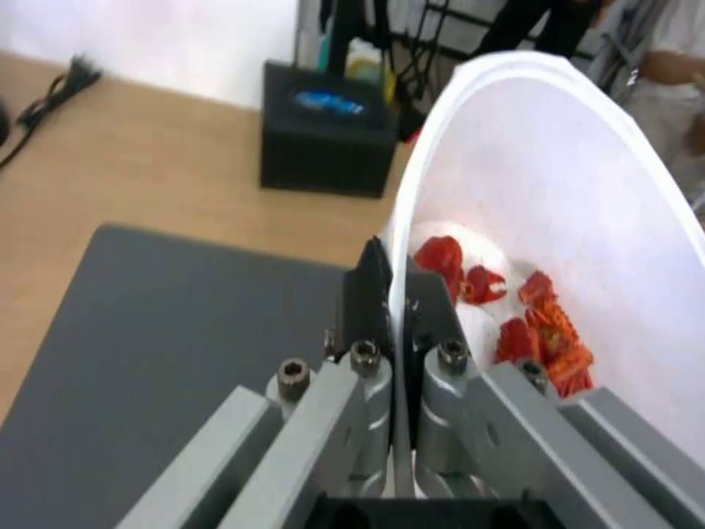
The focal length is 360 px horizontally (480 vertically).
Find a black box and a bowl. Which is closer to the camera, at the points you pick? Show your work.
Black box: pixel (326, 131), depth ≈ 51.3 cm
Bowl: pixel (573, 184), depth ≈ 20.7 cm
Comparison: 20.7 < 51.3
Closer to the camera: bowl
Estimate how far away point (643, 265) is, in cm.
20.2
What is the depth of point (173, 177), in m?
0.527
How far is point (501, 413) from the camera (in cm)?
7.8
